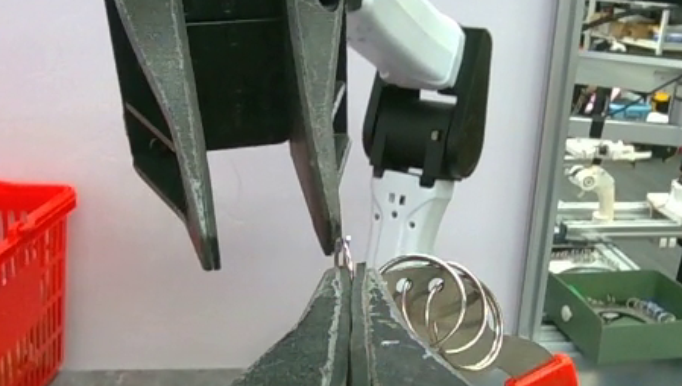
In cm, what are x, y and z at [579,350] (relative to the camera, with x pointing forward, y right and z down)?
(92.4, 34.2, 22.5)

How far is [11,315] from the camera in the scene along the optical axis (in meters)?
0.704

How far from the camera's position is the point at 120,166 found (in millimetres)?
838

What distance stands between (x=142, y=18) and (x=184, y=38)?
0.014 meters

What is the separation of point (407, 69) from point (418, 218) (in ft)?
0.426

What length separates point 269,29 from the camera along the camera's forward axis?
0.238 m

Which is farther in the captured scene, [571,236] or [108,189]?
[571,236]

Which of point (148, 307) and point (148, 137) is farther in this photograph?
point (148, 307)

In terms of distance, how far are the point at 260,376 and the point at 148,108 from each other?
156 mm

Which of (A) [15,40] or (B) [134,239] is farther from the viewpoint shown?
(B) [134,239]

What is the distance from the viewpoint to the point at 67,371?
2.901 ft

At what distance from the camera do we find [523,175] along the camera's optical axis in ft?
2.872

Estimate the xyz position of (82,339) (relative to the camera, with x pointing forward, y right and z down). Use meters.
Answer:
(0.900, -0.351, 0.200)

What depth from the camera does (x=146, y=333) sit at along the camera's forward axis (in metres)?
0.903

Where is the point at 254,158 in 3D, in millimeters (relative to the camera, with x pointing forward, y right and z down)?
(844, -110, -43)

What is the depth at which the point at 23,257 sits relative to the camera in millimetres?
721

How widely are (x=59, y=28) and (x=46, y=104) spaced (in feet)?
0.310

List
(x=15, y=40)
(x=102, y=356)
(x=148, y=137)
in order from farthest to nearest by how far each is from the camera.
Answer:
(x=102, y=356) > (x=15, y=40) > (x=148, y=137)

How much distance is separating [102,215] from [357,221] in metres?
0.330

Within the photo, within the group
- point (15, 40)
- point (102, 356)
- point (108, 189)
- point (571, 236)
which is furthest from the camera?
point (571, 236)

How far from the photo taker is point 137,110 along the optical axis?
22.9 cm

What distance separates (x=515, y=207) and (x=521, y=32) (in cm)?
23.2

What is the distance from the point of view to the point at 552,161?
0.857 m
